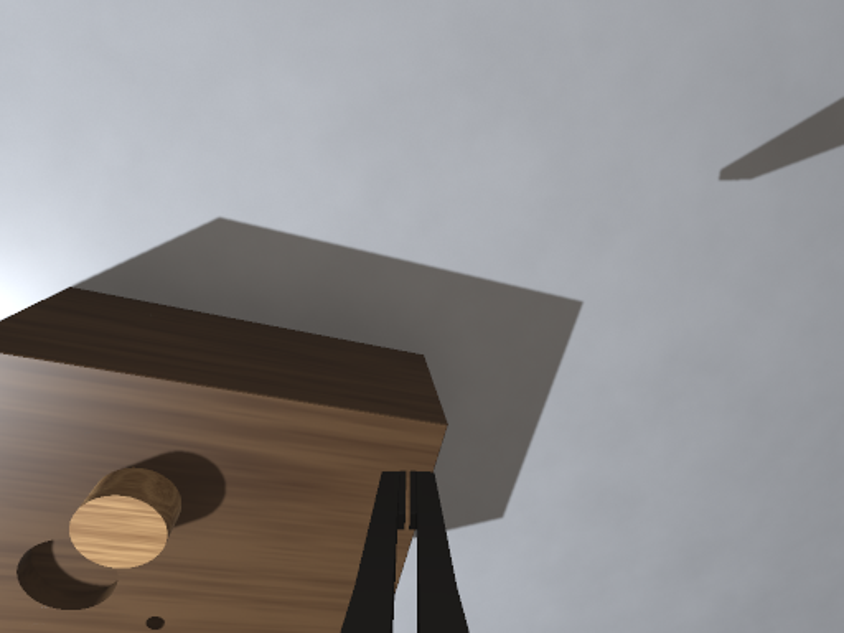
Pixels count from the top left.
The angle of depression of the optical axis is 70°.
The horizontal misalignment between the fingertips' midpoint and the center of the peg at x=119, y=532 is 118 mm.
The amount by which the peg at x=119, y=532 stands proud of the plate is 17 mm.
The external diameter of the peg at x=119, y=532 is 34 mm.
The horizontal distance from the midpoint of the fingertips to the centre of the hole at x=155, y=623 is 163 mm.
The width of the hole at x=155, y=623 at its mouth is 8 mm.
